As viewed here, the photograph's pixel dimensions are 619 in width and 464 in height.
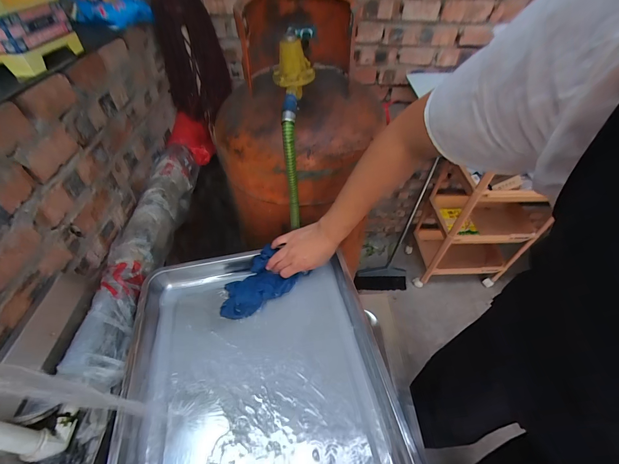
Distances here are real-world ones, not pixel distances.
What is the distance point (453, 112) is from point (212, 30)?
2.977 ft

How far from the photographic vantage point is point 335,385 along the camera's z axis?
1.509 ft

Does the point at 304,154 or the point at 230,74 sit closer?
the point at 304,154

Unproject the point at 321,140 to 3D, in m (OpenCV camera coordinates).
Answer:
(0.023, -0.172, 0.539)

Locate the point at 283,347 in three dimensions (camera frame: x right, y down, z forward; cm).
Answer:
(-4.6, 20.3, 50.3)

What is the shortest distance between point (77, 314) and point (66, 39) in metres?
0.502

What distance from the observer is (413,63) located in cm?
95.4

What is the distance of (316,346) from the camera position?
1.650 ft

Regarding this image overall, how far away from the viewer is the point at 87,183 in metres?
0.566

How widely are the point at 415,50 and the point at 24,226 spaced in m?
1.089

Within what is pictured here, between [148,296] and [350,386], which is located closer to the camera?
[350,386]

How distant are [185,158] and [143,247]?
34.7cm

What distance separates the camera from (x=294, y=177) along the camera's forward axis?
18.74 inches

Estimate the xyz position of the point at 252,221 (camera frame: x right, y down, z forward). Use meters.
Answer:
(-0.137, -0.026, 0.697)

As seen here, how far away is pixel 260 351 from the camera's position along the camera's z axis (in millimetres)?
497

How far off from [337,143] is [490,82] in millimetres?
323

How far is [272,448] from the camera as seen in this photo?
414 millimetres

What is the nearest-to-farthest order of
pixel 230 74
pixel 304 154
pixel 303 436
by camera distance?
pixel 303 436 < pixel 304 154 < pixel 230 74

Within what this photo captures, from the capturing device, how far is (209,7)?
2.817 feet

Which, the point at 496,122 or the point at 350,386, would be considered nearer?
the point at 496,122

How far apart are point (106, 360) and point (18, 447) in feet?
0.397

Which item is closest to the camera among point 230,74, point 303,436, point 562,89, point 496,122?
point 562,89

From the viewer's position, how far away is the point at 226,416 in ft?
1.426
